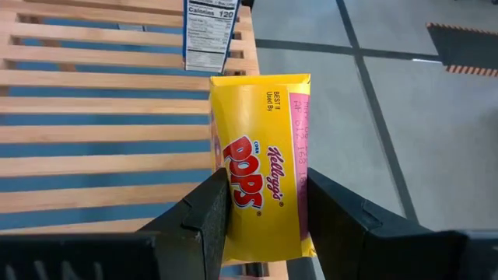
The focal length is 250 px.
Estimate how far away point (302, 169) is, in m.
0.094
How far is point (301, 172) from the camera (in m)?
0.093
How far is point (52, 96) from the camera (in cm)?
22.5
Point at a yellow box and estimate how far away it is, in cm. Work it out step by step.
Location: (260, 162)
Edge pixels: (259, 75), (265, 261)
Apparent span = √((265 − 259)² + (261 − 75)²) = 186 px
Actual span ≈ 6.8 cm
Distance from the camera = focal length × actual span / apparent span = 250 × 6.8 / 186 = 9.1 cm
